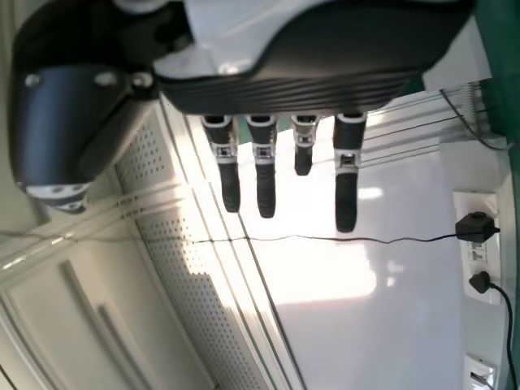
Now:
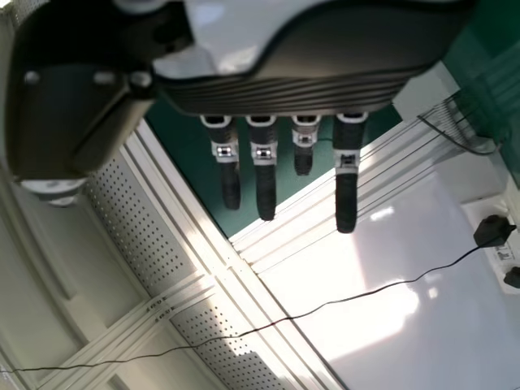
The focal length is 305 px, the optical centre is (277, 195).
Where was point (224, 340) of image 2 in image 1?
[182, 254]
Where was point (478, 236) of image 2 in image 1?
[460, 226]
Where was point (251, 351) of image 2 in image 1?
[205, 272]
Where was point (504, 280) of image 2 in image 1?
[470, 281]
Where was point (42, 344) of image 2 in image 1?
[4, 212]
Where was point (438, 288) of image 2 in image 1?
[404, 265]
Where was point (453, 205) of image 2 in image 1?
[446, 188]
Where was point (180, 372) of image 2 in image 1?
[131, 274]
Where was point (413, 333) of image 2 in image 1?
[365, 302]
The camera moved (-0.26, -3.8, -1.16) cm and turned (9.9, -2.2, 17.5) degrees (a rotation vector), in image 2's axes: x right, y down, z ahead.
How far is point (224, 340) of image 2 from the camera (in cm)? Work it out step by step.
In image 1: (182, 254)
Lens distortion: too large to triangulate
Depth ≈ 82.5 cm
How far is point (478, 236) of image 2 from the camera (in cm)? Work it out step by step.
In image 1: (460, 226)
Lens distortion: too large to triangulate
Depth ≈ 43.4 cm
